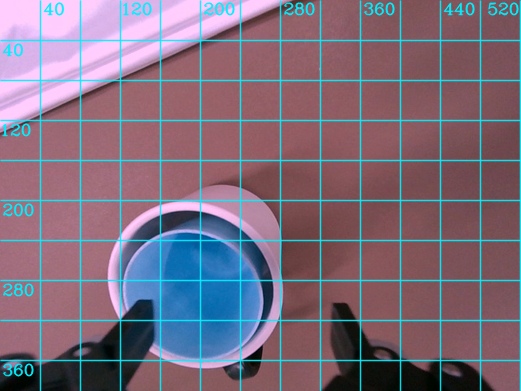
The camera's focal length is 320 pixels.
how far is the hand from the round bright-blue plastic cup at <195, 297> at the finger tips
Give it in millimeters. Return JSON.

{"estimate_mm": 48}

